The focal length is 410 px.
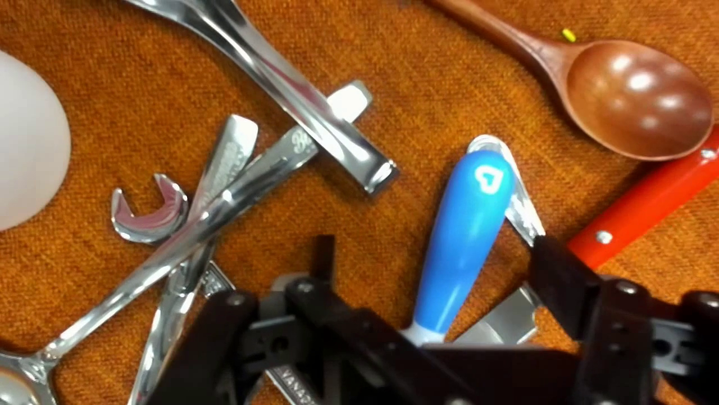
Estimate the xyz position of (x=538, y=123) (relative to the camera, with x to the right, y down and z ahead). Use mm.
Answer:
(77, -35, 178)

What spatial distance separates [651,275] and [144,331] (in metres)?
0.220

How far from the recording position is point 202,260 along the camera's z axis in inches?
6.26

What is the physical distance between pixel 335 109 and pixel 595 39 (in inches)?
4.57

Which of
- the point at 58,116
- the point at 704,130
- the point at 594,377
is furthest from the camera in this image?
the point at 704,130

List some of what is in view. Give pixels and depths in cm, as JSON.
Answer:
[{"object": "wooden spoon", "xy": [640, 101], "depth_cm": 16.8}, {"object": "blue-handled utensil", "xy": [464, 235], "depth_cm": 16.4}, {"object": "red handle", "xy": [656, 205], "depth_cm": 17.3}]

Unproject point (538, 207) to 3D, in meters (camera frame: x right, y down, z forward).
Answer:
(0.078, 0.002, 0.181)

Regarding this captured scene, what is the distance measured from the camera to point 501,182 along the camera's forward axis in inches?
6.38

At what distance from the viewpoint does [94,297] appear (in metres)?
0.162

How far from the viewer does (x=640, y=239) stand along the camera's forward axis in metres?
0.185

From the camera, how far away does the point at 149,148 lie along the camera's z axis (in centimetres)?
15.9

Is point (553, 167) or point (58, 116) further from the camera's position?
point (553, 167)

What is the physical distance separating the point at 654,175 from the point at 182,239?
0.639 feet

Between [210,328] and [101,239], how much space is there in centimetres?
9.1

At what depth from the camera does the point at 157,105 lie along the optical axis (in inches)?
6.23

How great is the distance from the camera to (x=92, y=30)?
0.504 feet

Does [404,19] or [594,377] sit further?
[404,19]

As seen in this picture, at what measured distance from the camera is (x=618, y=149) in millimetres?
171
